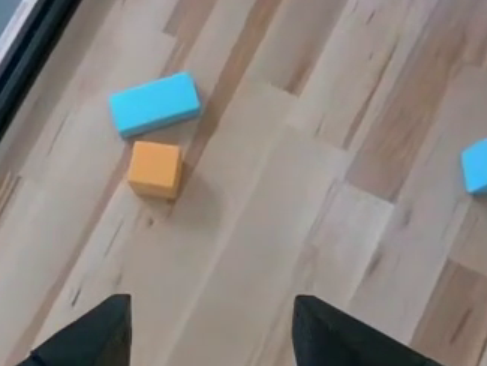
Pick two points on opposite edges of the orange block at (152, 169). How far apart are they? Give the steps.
Physical size ≈ 3.5 cm
Opposite edges: (129, 165), (181, 174)
Apparent size = √((181 - 129)² + (174 - 165)²) = 53 px
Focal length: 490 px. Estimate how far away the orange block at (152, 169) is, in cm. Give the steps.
Distance from the camera = focal length × physical size / apparent size = 490 × 3.5 / 53 = 32.4 cm
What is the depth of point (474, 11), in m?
0.35
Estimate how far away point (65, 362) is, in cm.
7.2
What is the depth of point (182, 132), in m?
0.35
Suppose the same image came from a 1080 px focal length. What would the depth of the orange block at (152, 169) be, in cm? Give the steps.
Distance from the camera = focal length × physical size / apparent size = 1080 × 3.5 / 53 = 71.3 cm
